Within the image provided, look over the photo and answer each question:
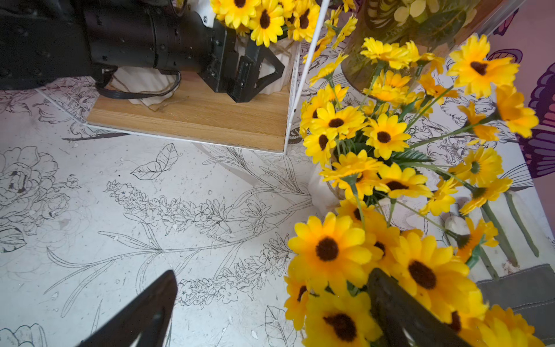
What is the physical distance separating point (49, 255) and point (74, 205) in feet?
0.183

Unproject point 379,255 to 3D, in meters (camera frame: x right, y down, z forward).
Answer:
(0.057, 0.043, 0.105)

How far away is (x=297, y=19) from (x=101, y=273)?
0.333m

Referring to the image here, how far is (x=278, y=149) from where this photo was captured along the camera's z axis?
0.290 metres

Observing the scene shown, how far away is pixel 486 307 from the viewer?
0.317 feet

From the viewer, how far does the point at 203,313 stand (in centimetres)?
21.8

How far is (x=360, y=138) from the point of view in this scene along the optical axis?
171 millimetres

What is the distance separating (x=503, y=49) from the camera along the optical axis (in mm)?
406

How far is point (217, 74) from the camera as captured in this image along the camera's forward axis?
222 millimetres

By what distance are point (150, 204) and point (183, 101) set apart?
151mm

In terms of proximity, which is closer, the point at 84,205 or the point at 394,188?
the point at 394,188

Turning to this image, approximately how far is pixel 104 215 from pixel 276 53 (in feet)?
0.969

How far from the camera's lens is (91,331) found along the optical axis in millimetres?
206

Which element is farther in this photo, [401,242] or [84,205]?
[84,205]

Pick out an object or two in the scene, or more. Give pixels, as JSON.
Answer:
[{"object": "pot", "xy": [324, 195]}]

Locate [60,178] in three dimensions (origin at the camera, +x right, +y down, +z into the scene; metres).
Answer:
(-0.285, 0.011, 0.261)

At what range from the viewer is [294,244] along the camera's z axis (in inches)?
4.10

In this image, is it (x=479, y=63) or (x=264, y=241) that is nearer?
(x=479, y=63)
